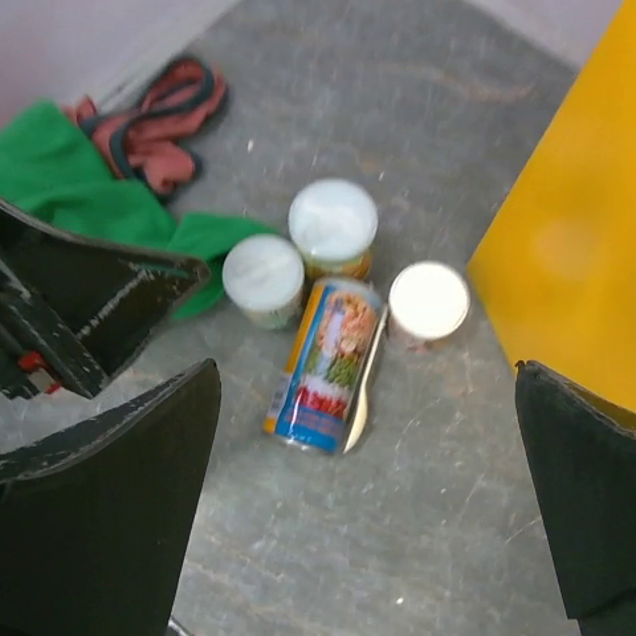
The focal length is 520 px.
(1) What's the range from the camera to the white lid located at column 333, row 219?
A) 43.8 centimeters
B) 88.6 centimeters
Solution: A
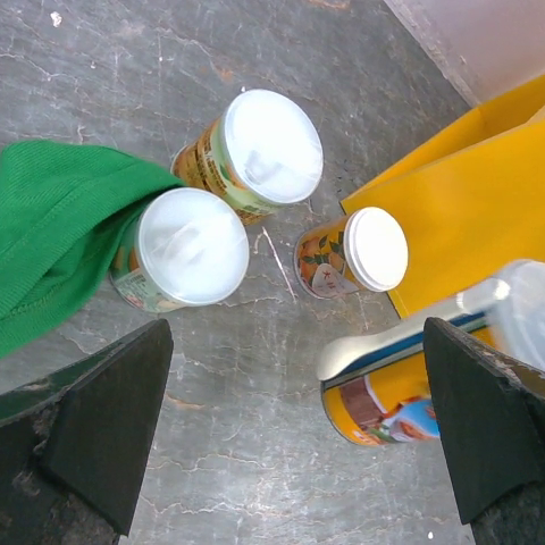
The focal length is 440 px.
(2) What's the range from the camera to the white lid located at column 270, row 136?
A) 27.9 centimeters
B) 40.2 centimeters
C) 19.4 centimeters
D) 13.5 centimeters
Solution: A
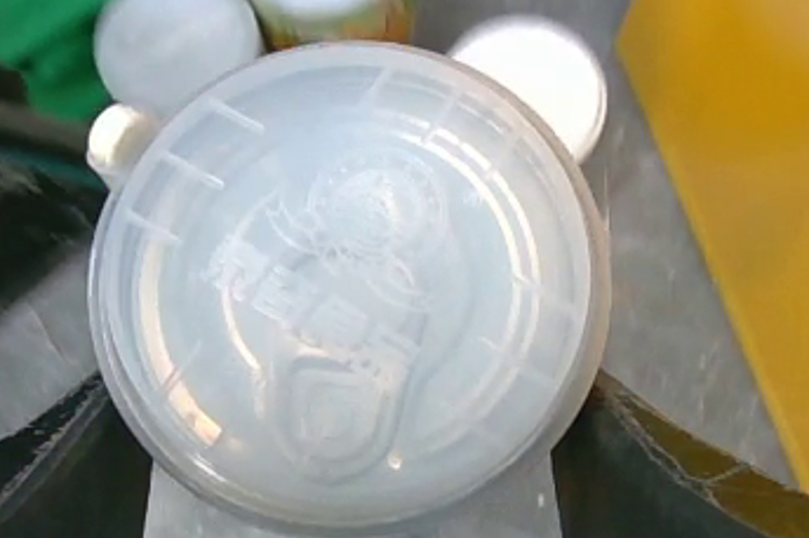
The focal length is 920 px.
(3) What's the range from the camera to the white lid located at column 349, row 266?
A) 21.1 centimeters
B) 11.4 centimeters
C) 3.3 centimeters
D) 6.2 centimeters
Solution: B
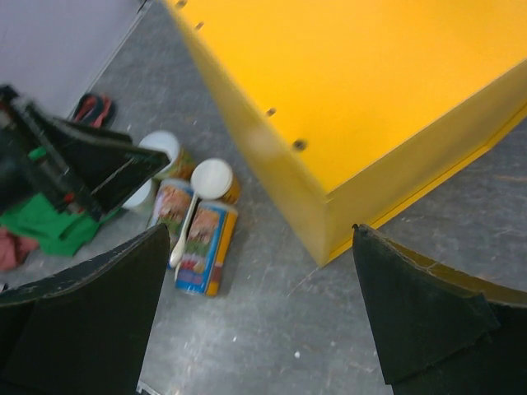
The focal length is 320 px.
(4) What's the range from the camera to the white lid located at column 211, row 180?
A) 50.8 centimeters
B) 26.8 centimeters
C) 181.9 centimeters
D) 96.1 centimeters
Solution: A
